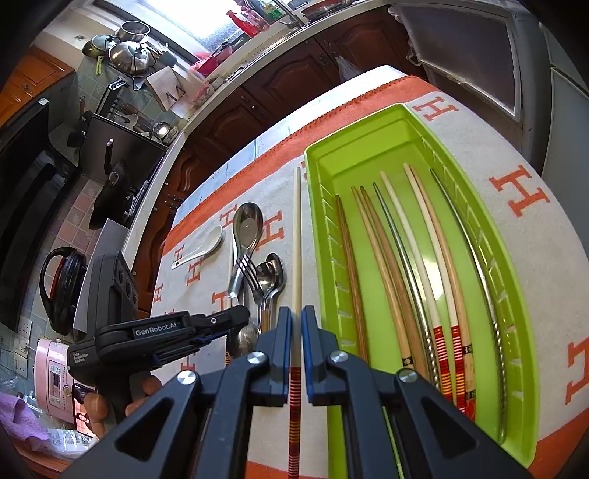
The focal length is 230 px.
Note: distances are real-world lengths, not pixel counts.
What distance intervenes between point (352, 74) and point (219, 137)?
66.1 centimetres

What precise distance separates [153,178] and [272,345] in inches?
33.90

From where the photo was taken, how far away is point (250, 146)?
0.452 metres

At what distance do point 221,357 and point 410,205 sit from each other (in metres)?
0.257

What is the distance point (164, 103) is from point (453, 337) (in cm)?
130.4

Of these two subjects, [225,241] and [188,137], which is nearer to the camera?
[225,241]

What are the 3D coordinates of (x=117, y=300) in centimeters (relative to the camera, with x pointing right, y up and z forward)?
(-15.8, -4.1, 15.1)

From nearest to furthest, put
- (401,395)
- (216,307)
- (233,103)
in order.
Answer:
(401,395) < (216,307) < (233,103)

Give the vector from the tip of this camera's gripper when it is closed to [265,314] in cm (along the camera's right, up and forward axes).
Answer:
(-3.0, -2.3, 8.4)

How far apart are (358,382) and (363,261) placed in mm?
127

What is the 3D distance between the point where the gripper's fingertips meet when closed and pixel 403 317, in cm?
7.7

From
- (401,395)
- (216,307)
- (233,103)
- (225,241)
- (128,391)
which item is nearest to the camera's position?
(401,395)

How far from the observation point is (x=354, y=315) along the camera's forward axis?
0.524 ft

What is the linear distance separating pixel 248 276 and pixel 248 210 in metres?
0.086

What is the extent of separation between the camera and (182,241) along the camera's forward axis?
17.82 inches

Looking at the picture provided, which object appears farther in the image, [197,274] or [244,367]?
[197,274]

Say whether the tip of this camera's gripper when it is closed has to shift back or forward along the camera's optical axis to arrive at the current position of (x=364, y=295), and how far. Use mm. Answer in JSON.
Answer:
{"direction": "forward", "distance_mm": 39}

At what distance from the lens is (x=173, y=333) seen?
140 mm

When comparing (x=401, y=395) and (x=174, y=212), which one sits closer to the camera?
(x=401, y=395)

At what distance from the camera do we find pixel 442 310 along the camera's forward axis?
0.126 meters

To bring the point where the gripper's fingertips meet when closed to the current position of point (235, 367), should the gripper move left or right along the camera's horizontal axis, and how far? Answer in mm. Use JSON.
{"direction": "left", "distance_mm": 23}

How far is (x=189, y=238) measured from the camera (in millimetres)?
435

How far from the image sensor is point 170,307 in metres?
0.376

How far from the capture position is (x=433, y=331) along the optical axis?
0.124m

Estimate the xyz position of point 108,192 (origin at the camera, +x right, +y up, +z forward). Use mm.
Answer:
(-706, 231, 608)

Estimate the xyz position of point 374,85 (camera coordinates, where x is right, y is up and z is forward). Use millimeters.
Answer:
(135, 286, 285)

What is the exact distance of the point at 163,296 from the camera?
16.41 inches
